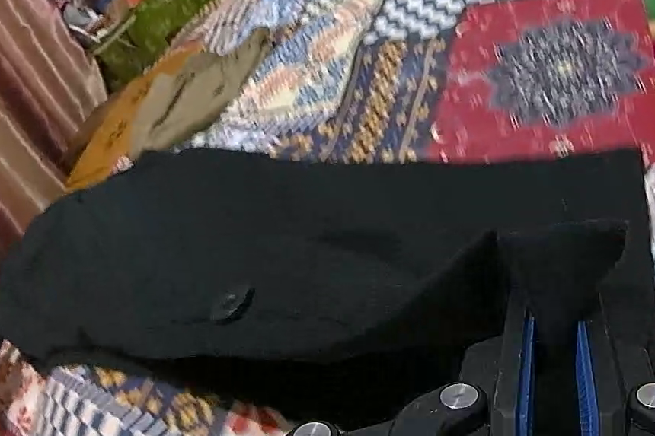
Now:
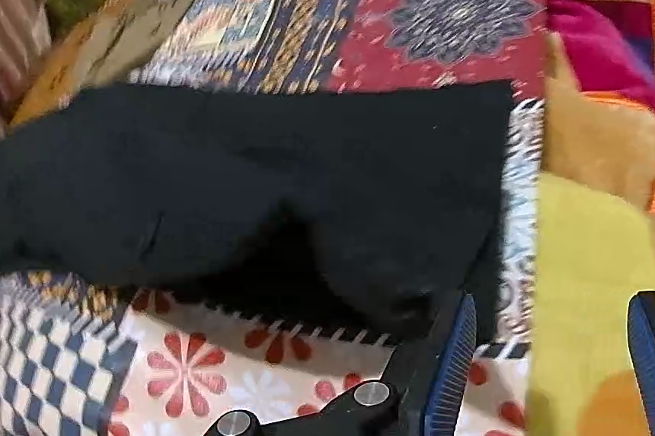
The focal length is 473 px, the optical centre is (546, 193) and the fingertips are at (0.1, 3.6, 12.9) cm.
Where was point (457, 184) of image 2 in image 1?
[605, 271]
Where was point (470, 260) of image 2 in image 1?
[634, 358]
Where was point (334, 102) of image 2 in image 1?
[441, 174]
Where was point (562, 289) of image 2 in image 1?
out of view
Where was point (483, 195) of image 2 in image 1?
[636, 283]
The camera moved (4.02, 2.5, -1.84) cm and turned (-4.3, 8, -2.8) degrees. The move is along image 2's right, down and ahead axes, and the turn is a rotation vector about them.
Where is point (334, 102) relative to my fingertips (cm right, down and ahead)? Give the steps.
Same point in image 1: (441, 174)
Lens distortion: too large to triangulate
Estimated depth: about 26.7 cm
Right of the camera: about -13.1 cm
Down from the camera: about -5.6 cm
Offset = (right, down, depth) - fingertips = (-13.1, -5.6, 26.7) - (0.1, 3.6, 12.9) = (-13.2, -9.2, 13.8) cm
Is that point where the fingertips would close? no
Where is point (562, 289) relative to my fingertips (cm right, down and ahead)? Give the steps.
Same point in image 1: out of view, so can't triangulate
Estimated depth: about 20.4 cm
Right of the camera = (x - centre x) * depth / focal length = (562 - 546) * 20.4 / 473 = 0.7 cm
Down from the camera = (y - centre y) * depth / focal length = (289 - 193) * 20.4 / 473 = 4.1 cm
Offset = (right, down, depth) - fingertips = (0.7, 4.1, 20.4) - (0.1, 3.6, 12.9) = (0.6, 0.5, 7.5) cm
Is that point where the fingertips would close? no
